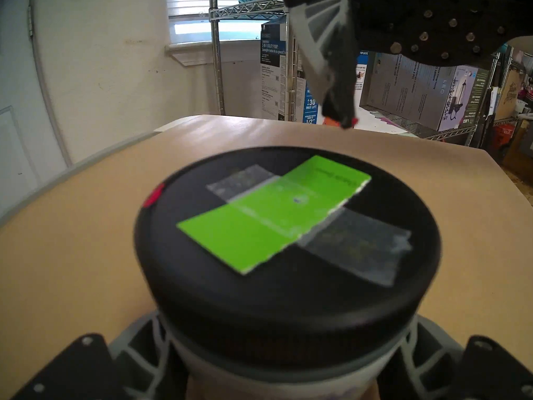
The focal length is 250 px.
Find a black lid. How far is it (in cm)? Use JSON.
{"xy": [299, 312], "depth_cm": 4.5}
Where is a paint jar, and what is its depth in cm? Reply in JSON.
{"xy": [282, 344], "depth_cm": 4.6}
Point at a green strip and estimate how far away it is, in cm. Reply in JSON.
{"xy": [257, 225], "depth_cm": 6.3}
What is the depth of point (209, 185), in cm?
7.5
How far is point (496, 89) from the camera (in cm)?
108.1
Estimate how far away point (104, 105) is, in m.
0.707
